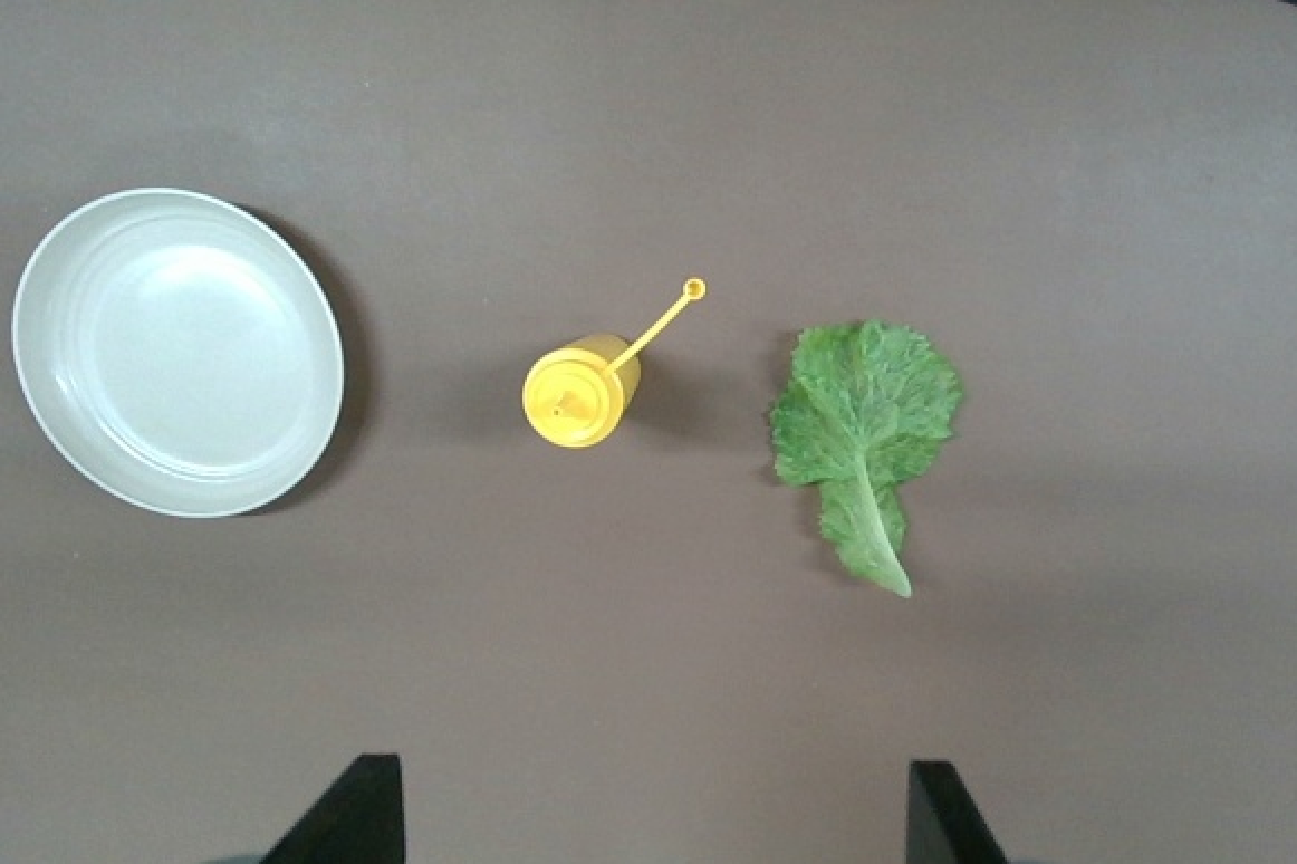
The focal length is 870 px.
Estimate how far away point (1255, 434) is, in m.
0.56
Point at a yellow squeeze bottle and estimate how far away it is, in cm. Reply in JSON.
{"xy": [577, 389], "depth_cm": 39.6}
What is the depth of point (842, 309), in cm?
54.0
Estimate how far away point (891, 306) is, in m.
0.54
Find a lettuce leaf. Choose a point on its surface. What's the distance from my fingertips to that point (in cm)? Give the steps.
Where the fingertips would meet: pixel (662, 780), depth ≈ 16.4 cm
Lettuce leaf: pixel (860, 418), depth ≈ 53.3 cm
Ahead = object depth - fingertip depth = 53.3 - 16.4 = 36.9 cm
Right of the fingertips ≈ 9.7 cm
Down from the fingertips ≈ -8.9 cm
Distance = √(ahead² + right² + down²) = √(36.9² + 9.7² + (-8.9)²) = 39.2 cm
